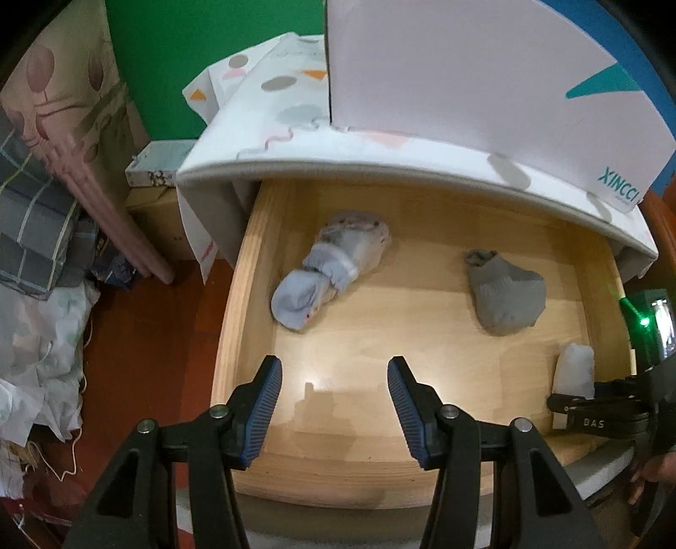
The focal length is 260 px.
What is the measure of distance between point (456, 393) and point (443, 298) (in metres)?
0.090

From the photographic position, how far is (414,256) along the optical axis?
0.250 meters

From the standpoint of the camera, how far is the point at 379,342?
218 mm

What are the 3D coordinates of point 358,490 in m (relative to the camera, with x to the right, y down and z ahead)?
(0.013, 0.111, 0.112)

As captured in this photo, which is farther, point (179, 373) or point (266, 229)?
point (179, 373)

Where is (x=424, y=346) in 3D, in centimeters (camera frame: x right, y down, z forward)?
(7.9, 4.9, 21.6)

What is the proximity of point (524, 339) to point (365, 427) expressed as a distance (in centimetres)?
18.3

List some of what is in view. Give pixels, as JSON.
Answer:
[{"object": "pink flowered cloth", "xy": [71, 105]}, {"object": "white box", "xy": [464, 63]}, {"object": "green panel", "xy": [203, 55]}]

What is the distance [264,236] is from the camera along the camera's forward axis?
184mm

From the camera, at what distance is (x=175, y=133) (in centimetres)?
43.5

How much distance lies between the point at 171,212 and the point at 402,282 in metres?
0.461

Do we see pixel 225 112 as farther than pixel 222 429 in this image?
Yes

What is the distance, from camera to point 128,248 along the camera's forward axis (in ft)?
1.443

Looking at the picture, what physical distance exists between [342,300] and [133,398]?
0.633 meters

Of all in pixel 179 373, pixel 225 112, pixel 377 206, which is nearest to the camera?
pixel 225 112

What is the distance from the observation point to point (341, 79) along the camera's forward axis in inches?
3.88

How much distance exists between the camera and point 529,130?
0.327 feet

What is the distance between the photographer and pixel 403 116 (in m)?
0.115
